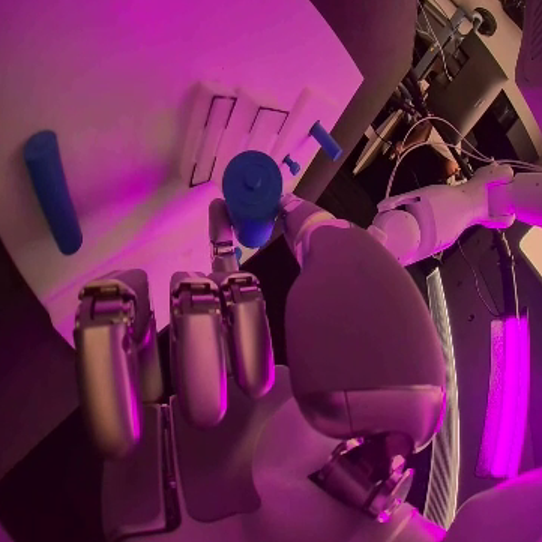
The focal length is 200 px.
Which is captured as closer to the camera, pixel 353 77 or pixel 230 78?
pixel 230 78

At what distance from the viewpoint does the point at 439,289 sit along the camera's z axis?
7.973 ft

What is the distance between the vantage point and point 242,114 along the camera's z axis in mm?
110

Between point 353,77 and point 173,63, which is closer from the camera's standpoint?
point 173,63

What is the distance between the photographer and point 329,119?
25.0cm

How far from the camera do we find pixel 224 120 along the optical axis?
106 millimetres

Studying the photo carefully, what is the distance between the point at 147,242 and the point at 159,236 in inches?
0.47

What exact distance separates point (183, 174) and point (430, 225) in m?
0.401

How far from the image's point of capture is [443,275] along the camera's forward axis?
2.451 meters

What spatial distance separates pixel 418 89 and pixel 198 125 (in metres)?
0.804

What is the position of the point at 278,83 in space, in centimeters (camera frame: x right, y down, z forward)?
(0.6, -11.8, 13.2)

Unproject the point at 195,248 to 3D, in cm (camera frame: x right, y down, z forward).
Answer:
(-8.8, -2.0, 22.7)

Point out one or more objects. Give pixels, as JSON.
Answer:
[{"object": "blue rod", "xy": [50, 189]}]

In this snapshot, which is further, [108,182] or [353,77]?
[353,77]

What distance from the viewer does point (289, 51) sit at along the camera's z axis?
0.112m

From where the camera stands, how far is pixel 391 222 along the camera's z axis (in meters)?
0.314

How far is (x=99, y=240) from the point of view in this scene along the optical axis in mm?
103

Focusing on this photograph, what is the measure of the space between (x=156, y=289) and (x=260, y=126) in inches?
7.21
